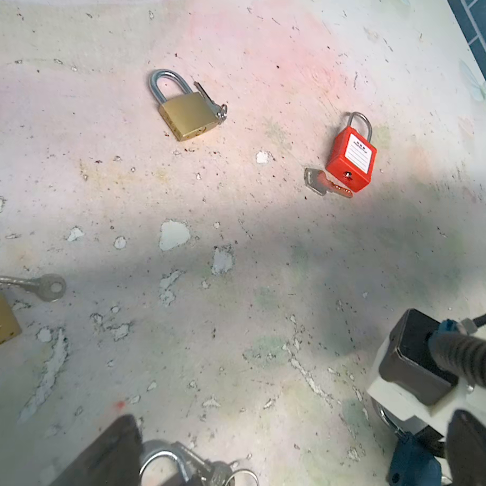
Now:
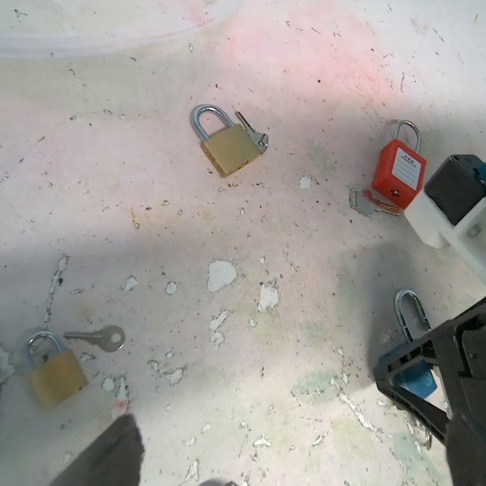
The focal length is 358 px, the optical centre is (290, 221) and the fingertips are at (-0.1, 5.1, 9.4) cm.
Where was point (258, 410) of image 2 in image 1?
[208, 371]
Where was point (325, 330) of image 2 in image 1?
[278, 297]
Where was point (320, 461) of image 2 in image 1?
[271, 423]
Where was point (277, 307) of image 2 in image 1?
[231, 271]
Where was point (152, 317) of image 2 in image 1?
[97, 270]
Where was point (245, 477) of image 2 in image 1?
[192, 438]
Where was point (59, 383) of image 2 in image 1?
out of view
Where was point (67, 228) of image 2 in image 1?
[5, 171]
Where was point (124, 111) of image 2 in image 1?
[76, 64]
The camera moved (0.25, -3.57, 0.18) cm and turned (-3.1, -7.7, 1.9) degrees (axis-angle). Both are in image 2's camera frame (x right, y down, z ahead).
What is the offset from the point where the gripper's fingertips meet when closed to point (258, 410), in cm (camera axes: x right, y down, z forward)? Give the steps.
In image 1: (208, 371)
Lens distortion: small
Corrected for the turn = (208, 371) rotated by (3.1, 7.7, -1.9) degrees = (263, 348)
Parallax in y = 348 − 410 = -62 px
Pixels from centre = 348 − 221 = 127 px
Depth = (focal length × move down − pixels from centre × move ahead) / parallax = (358 × (-3.57) − 127 × 0.18) / (-62) = (-1278.06 − 22.86) / (-62) = -1300.92 / (-62) = 21.0 cm
Right of the camera ≈ -1.9 cm
Down from the camera ≈ 10.3 cm
Offset = (right, down, depth) − fingertips = (-1.9, 10.3, 21.0) − (-0.1, 5.1, 9.4) = (-1.8, 5.2, 11.6) cm
Is that point where the fingertips would close? no
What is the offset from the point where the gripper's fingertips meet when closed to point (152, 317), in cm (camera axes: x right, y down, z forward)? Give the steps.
In image 1: (97, 270)
Lens distortion: small
Corrected for the turn = (97, 270) rotated by (3.1, 7.7, -1.9) degrees = (157, 253)
Parallax in y = 253 − 317 = -64 px
Pixels from centre = 253 − 221 = 32 px
Depth = (focal length × move down − pixels from centre × move ahead) / parallax = (358 × (-3.57) − 32 × 0.18) / (-64) = (-1278.06 − 5.76) / (-64) = -1283.82 / (-64) = 20.1 cm
Right of the camera ≈ -7.8 cm
Down from the camera ≈ 5.0 cm
Offset = (right, down, depth) − fingertips = (-7.8, 5.0, 20.1) − (-0.1, 5.1, 9.4) = (-7.7, -0.1, 10.7) cm
Is that point where the fingertips would close? no
